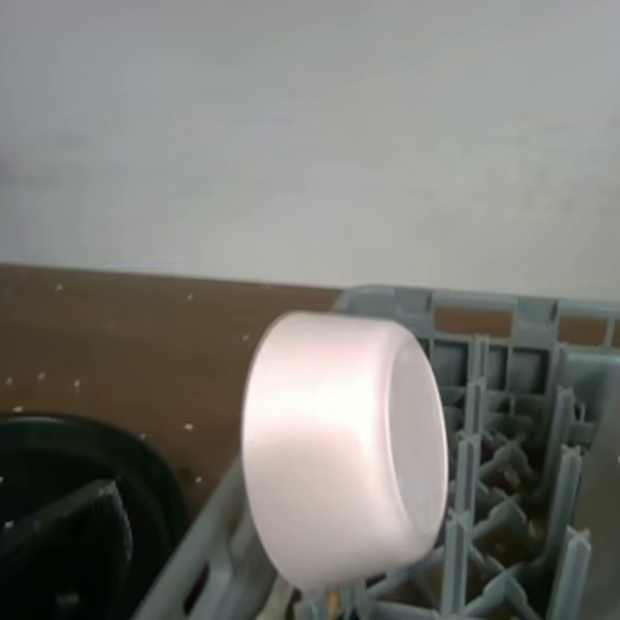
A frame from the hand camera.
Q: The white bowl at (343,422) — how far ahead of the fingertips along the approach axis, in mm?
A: approximately 76 millimeters
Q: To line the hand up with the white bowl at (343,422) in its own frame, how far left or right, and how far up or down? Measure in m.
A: left by 0.015 meters and down by 0.037 meters
